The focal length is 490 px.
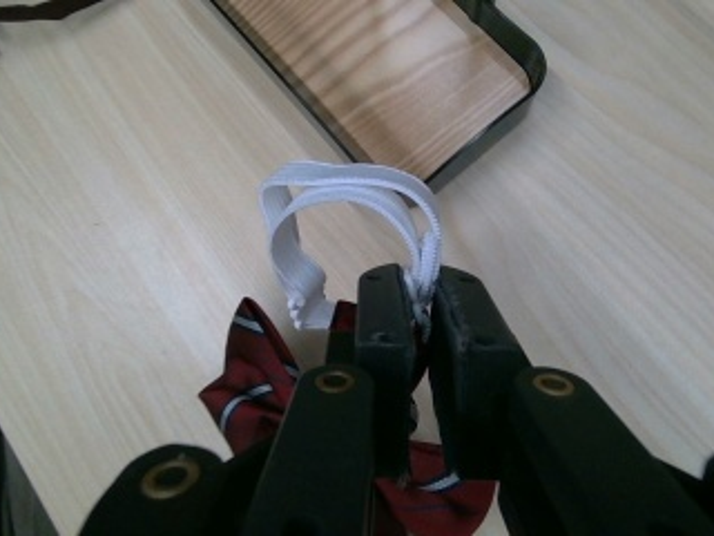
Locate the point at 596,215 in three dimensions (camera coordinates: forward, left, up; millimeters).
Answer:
(232, -116, 25)

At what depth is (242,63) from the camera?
0.270 meters

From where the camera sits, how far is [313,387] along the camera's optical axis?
70 millimetres

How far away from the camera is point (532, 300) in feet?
0.756

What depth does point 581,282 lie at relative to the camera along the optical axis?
0.228 m

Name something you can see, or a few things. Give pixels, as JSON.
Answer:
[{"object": "red bow tie", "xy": [251, 387]}]

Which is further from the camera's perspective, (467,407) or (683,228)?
(683,228)

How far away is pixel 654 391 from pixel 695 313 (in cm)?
4.1

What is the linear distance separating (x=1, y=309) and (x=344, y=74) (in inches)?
8.89

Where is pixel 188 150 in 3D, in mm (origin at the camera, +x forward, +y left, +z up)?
(267, 92, 64)

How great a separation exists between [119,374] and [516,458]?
23.9 centimetres

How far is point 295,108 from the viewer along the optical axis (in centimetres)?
26.2

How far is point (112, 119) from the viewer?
277 mm

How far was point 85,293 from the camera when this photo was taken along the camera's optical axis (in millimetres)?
263

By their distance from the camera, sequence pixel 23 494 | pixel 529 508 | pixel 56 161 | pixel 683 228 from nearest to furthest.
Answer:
pixel 529 508, pixel 683 228, pixel 56 161, pixel 23 494

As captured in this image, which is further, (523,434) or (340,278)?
(340,278)

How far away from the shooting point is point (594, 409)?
6.3cm

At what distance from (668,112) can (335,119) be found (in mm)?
165
